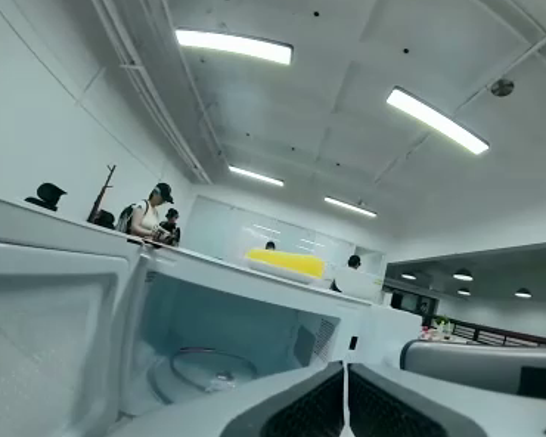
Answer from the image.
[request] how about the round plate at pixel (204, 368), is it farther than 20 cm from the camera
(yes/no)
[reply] Yes
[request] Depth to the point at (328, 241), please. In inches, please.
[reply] Roughly 205 in
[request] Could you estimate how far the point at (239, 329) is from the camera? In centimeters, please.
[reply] Roughly 52 cm
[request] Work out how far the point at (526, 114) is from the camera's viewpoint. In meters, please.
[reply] Roughly 1.47 m
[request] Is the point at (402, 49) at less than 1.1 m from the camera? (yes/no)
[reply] No
